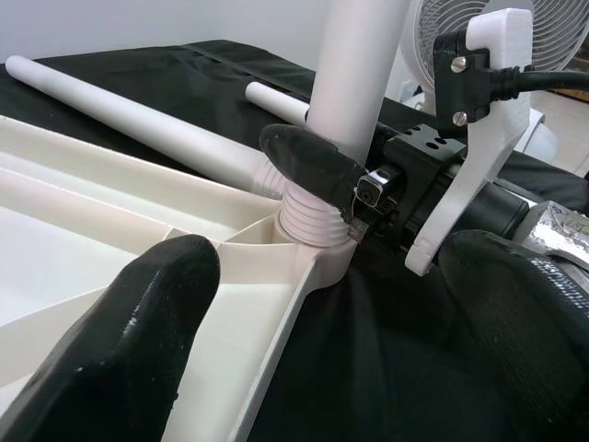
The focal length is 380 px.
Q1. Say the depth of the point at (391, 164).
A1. 17.0 centimetres

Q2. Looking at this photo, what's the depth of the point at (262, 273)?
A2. 20.7 centimetres

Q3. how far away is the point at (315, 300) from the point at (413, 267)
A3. 7.5 centimetres

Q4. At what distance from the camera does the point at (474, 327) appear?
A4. 8.5 centimetres

